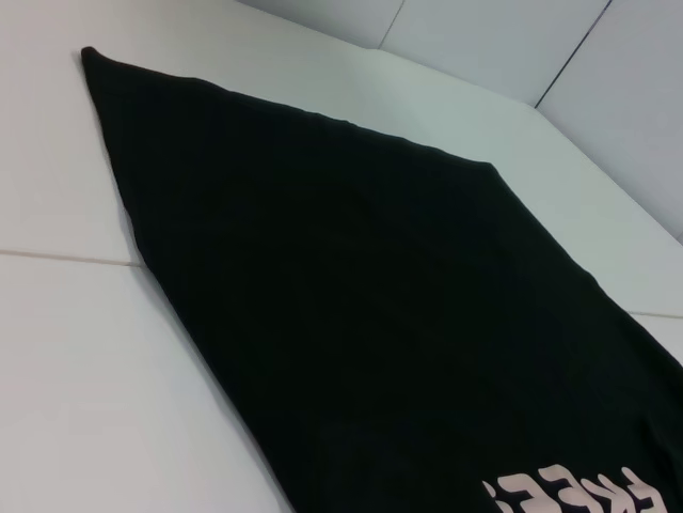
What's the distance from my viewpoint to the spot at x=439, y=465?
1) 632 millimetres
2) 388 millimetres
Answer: 2
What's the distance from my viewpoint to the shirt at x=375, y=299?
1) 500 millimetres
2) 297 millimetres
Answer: 1
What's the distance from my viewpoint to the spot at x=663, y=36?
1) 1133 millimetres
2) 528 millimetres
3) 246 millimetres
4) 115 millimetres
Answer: 1
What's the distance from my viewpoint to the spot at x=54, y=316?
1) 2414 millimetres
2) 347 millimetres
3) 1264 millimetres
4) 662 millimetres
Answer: 2
